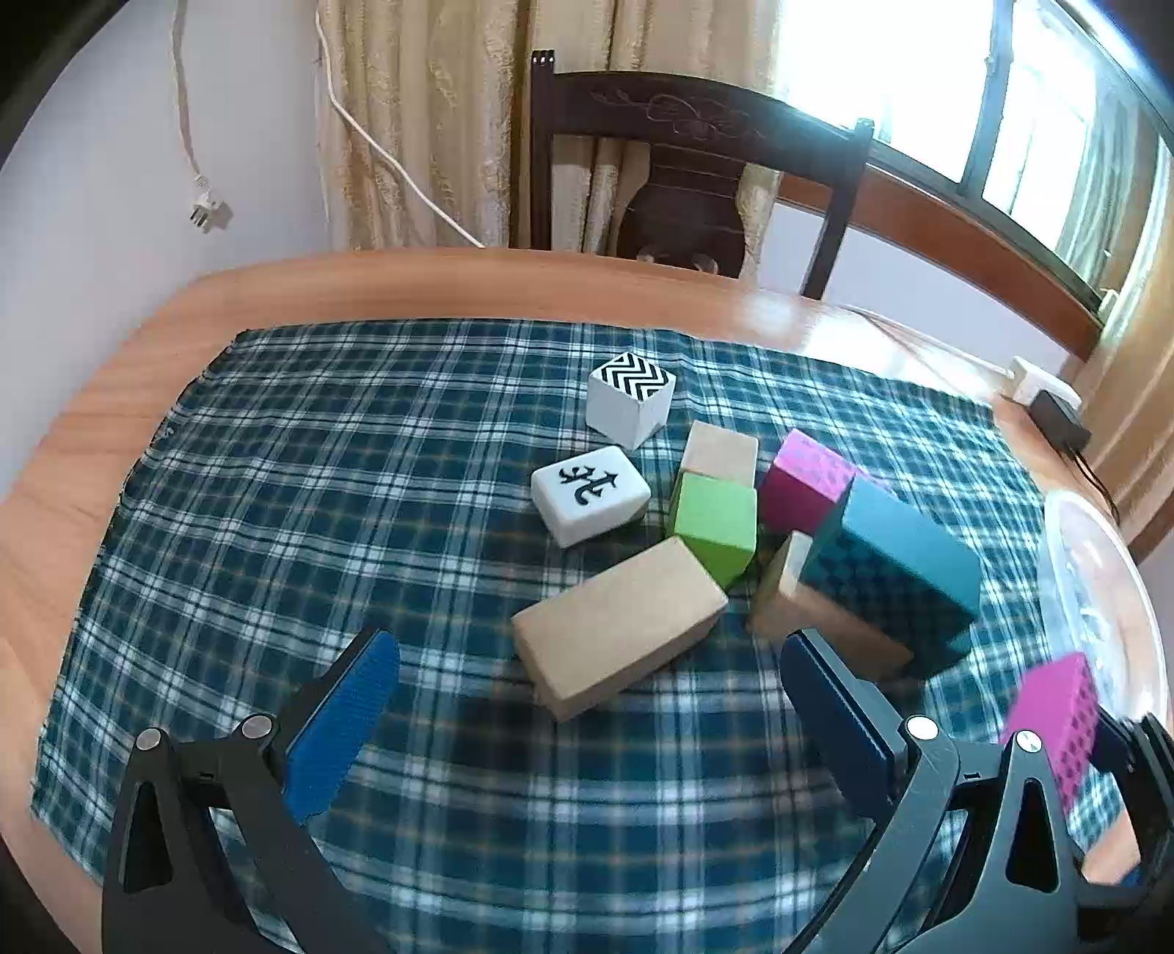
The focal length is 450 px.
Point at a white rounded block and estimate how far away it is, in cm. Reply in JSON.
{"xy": [588, 494], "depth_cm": 16.9}
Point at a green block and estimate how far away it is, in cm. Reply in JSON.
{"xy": [715, 514], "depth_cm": 15.4}
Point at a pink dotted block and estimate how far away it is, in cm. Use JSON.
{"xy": [805, 481], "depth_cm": 16.6}
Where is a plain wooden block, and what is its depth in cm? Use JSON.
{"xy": [596, 637], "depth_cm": 12.2}
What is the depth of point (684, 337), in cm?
27.8
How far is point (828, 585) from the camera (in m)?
0.130
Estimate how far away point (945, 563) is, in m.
0.109
